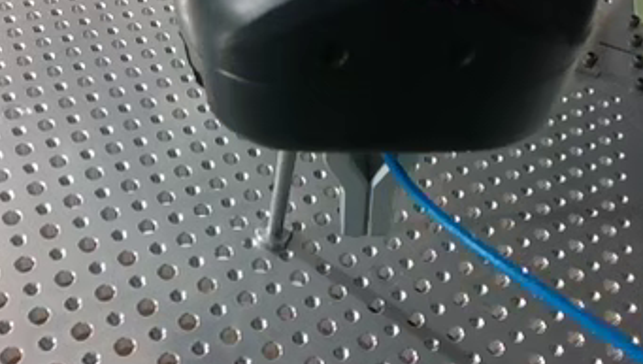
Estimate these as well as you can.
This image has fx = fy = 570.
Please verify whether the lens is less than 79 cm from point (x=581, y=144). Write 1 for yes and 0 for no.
1

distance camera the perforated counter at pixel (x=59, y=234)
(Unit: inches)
approximately 10.9 in

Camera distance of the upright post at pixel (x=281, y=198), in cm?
approximately 27.0 cm

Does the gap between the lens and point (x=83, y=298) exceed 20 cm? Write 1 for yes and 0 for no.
1

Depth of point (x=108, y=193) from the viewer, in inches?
approximately 11.8 in

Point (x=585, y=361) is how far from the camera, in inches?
approximately 11.0 in

